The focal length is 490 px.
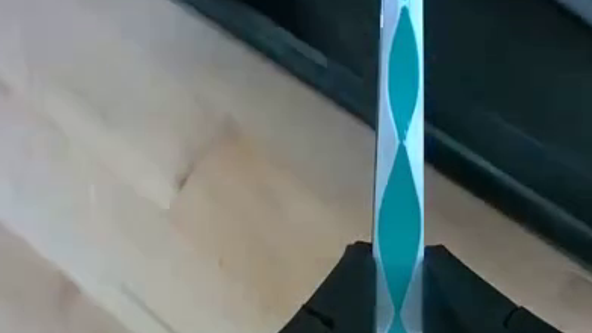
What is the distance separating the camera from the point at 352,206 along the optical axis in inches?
6.54

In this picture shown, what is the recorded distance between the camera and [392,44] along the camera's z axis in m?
0.099

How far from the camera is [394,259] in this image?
9.5 centimetres

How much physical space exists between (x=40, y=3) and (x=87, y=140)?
0.055 m

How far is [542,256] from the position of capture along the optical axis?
0.477ft

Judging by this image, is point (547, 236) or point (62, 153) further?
point (62, 153)

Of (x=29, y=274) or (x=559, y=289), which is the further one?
(x=29, y=274)

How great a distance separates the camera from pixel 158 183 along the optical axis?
19.0 cm

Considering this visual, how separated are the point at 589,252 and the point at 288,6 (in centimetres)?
11.9

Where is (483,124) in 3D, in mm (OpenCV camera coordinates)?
(59, -13, 150)

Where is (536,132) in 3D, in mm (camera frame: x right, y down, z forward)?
(74, -11, 145)

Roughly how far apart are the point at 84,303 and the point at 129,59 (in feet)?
0.314

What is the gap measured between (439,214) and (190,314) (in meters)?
0.099

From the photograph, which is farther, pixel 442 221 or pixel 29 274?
pixel 29 274

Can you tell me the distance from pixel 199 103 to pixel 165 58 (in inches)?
0.82

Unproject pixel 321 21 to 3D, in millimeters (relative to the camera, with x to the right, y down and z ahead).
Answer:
(9, -47, 164)

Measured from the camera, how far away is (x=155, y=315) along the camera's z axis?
192 mm

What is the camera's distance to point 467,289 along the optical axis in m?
0.078

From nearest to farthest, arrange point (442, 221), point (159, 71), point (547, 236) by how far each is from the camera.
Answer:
point (547, 236) < point (442, 221) < point (159, 71)

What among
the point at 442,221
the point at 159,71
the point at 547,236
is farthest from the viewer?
the point at 159,71

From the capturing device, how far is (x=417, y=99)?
0.319ft

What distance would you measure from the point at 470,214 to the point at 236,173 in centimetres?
8.2

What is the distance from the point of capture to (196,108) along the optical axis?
0.184m
